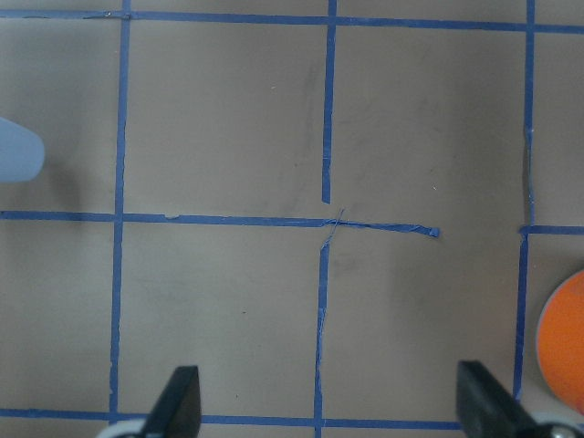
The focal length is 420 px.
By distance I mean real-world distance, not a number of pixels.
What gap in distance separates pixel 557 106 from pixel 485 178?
0.12 metres

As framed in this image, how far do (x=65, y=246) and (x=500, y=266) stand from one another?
524 millimetres

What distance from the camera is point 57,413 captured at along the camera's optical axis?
0.51 meters

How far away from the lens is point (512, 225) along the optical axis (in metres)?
0.51

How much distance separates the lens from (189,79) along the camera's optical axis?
0.50 metres

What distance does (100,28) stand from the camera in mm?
500

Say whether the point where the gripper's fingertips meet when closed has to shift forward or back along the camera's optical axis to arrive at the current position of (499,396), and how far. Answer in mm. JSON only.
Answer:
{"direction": "back", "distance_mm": 41}

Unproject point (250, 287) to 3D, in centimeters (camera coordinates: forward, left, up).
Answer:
(51.0, 5.1, -8.1)

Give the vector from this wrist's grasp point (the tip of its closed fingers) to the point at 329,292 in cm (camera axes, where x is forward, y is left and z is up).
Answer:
(35.0, -3.2, -2.9)

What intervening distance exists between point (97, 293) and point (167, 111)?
0.765ft

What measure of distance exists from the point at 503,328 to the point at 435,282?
10.0 cm

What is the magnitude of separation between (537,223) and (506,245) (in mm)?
46

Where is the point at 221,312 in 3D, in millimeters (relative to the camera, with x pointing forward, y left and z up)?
(510, 87, -111)

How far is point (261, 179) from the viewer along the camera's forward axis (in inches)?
19.96

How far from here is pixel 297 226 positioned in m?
0.51

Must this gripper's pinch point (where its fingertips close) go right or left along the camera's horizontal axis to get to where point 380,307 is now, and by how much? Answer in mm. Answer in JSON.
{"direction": "right", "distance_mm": 94}

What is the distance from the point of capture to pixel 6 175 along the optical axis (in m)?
0.42

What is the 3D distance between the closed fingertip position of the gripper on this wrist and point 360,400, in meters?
0.39

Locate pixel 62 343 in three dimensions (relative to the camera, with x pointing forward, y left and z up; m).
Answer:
(0.508, 0.278, -0.148)

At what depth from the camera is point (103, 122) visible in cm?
50.3

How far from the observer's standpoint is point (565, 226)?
51.1 centimetres

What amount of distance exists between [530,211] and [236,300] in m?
0.37
